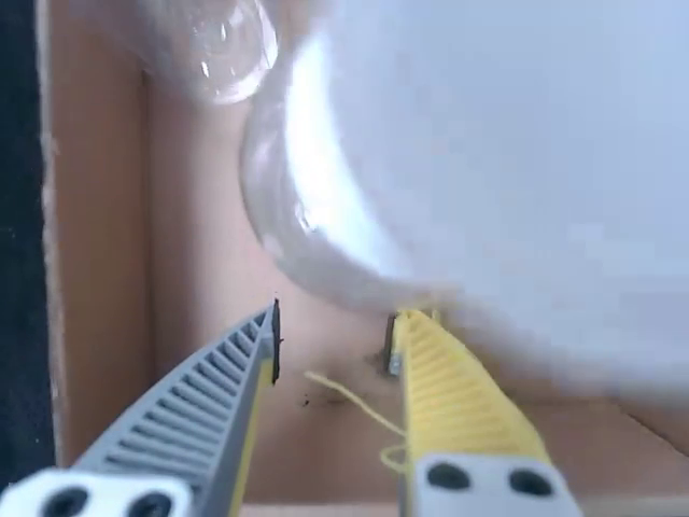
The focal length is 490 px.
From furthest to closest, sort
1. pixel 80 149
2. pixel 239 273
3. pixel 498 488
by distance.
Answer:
1. pixel 239 273
2. pixel 80 149
3. pixel 498 488

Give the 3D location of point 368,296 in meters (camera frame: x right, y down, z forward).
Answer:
(0.012, 0.014, 0.157)

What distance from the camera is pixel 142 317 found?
0.510ft

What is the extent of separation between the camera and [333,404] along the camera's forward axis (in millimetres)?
163

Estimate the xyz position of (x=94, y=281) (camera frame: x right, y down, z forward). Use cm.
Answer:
(-6.0, 0.7, 12.5)

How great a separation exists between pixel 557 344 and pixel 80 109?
0.149 m

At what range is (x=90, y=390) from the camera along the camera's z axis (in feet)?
0.403

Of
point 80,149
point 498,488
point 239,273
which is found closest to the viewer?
point 498,488

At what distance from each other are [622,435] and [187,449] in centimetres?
11.9

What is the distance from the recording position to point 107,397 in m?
0.131

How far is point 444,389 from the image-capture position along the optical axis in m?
0.098

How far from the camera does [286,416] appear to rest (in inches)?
6.24

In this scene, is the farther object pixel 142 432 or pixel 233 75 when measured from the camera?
pixel 233 75

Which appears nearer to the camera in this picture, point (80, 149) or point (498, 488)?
point (498, 488)

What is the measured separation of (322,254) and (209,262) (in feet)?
0.124

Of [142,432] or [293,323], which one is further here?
[293,323]

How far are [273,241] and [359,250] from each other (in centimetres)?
2.8

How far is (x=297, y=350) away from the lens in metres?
0.162

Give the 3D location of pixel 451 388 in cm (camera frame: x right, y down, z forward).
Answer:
(2.4, 2.7, 9.9)

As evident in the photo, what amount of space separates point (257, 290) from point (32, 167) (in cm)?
8.3

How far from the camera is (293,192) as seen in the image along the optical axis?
0.153m

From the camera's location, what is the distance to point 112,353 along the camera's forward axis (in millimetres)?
135

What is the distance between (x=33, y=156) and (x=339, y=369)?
0.122 m
